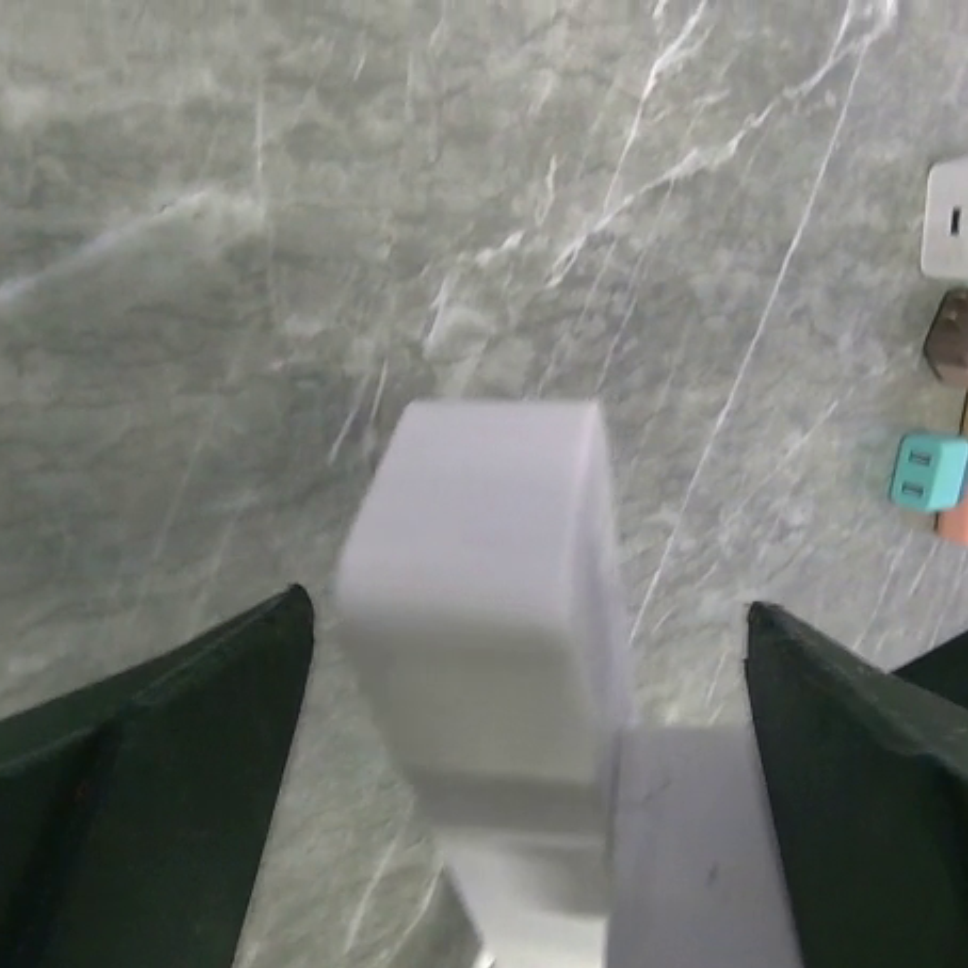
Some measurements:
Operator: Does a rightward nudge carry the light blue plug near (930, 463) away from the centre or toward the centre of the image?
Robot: away from the centre
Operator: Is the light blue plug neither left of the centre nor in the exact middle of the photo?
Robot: yes
